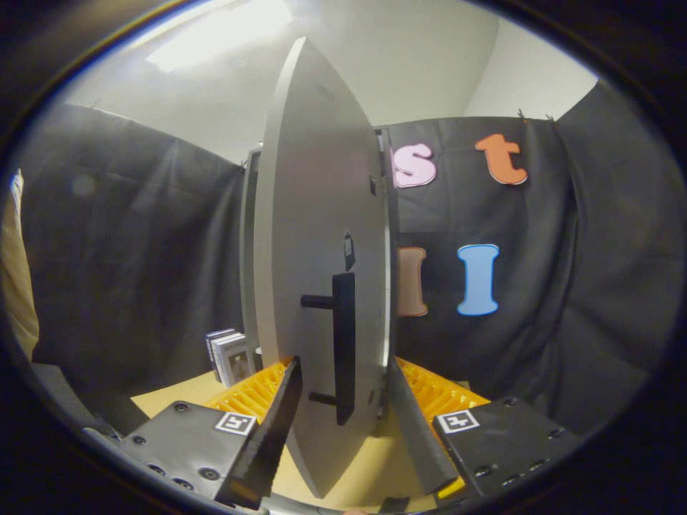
(1) i need the depth for pixel (498, 217)
I need it in m. Digits only.
Solution: 0.704
(2) In this picture, how far from the camera is pixel (534, 296), in m? Digits only.
Solution: 0.630
(3) does pixel (486, 350) sit further than 1m away from the lens
Solution: nope
(4) What's the camera depth reading for pixel (216, 386), in m? Digits only.
Solution: 0.699
(5) Range to pixel (435, 225), in m? Digits only.
Solution: 0.832
(6) is pixel (459, 170) closer than 1m to the camera
Solution: yep
(7) How far is pixel (164, 242) from where the picture was taken, in m? Digits only.
Solution: 0.777
(8) Checking: how far is pixel (534, 296) from pixel (435, 225), in m? Digits only.
Solution: 0.494
